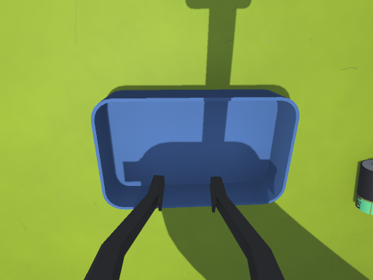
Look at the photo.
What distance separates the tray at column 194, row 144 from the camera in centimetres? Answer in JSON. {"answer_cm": 20.6}
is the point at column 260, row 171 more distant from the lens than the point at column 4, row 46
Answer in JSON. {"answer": true}
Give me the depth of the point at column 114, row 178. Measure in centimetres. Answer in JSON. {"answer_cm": 20.8}
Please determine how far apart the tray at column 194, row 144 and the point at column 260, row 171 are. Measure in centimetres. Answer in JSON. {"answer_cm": 7.3}
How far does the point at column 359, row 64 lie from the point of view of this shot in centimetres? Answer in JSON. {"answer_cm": 19.1}
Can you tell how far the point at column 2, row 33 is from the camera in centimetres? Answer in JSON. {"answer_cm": 16.6}
